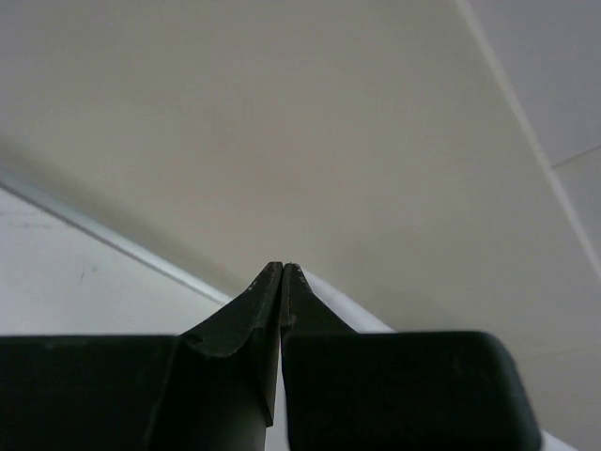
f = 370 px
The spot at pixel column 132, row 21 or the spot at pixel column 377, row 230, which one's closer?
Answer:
spot at pixel column 132, row 21
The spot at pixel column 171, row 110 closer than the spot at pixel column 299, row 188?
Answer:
yep
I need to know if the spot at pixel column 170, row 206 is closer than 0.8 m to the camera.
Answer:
yep
